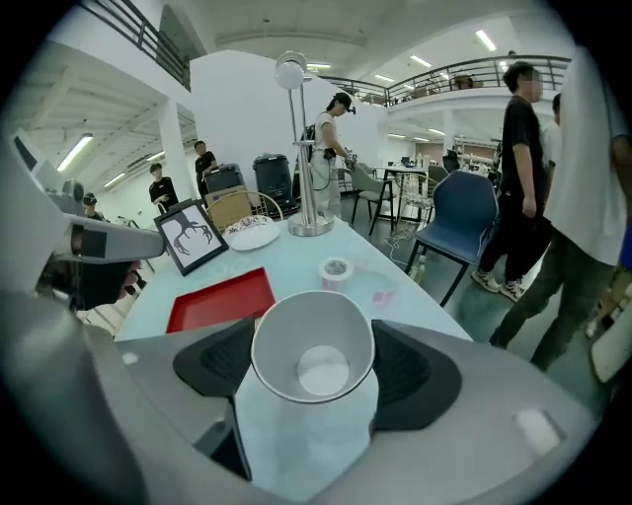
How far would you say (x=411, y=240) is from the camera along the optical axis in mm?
1575

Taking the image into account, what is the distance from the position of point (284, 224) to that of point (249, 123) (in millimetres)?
2838

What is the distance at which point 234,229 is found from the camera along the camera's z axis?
88.9cm

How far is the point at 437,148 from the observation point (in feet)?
9.609

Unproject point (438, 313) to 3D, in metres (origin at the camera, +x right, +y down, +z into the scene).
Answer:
(0.180, 0.093, 0.171)

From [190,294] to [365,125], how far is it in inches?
148.91

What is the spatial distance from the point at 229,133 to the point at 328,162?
2115 mm

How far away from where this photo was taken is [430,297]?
19.5 centimetres

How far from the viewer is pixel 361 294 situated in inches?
8.91

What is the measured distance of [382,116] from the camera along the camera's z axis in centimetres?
324.0

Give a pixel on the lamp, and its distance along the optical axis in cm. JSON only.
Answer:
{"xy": [310, 226], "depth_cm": 41.5}

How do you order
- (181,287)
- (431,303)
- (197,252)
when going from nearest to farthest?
(431,303), (181,287), (197,252)

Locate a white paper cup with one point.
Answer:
(312, 345)

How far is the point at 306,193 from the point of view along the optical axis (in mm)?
405

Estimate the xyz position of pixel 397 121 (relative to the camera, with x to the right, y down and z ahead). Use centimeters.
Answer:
(237.9, -369.3, 320.5)

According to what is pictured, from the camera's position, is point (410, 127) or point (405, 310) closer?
point (405, 310)

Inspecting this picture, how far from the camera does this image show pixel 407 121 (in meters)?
3.092

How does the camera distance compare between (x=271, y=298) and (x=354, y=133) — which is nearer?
(x=271, y=298)

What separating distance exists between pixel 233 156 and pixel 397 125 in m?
4.435
